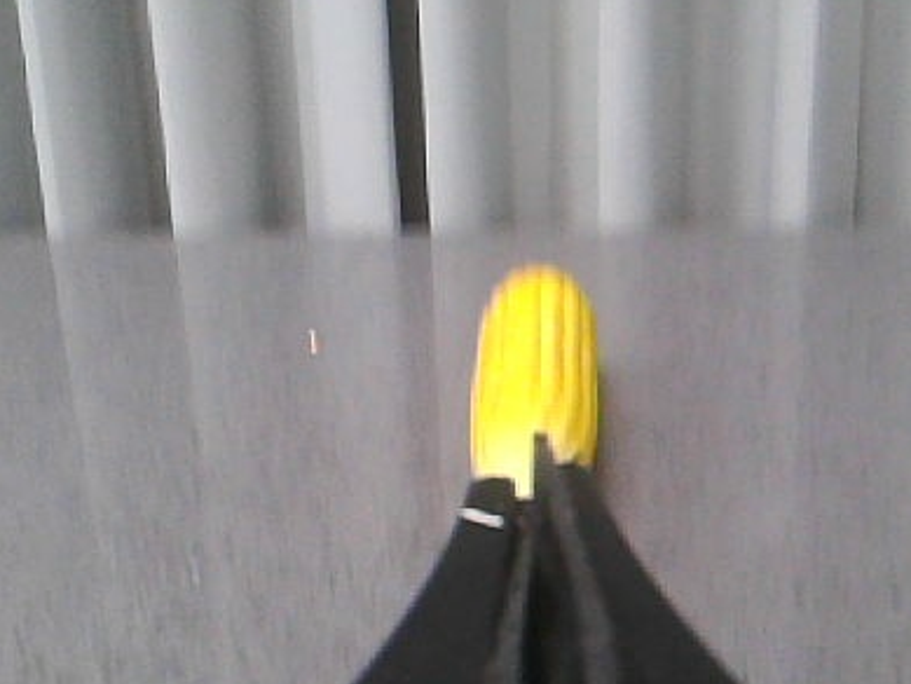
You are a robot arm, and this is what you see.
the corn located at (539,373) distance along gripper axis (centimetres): 26.9
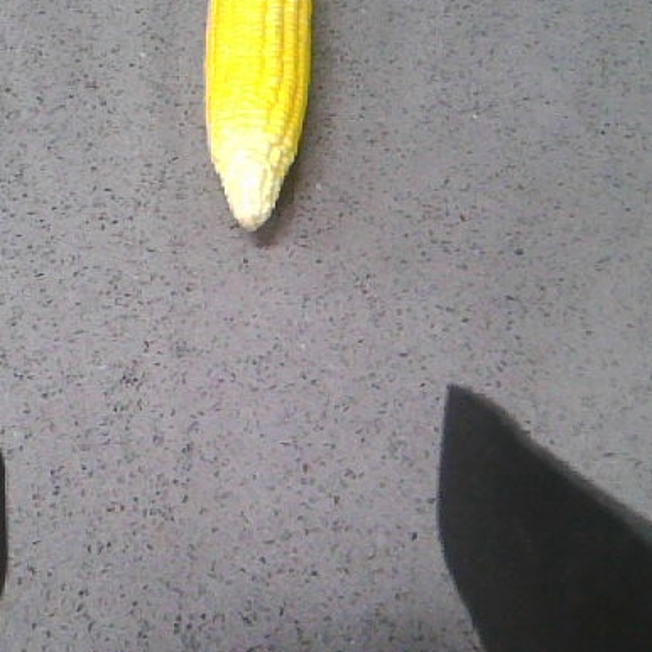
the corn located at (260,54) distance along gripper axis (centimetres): 26.4
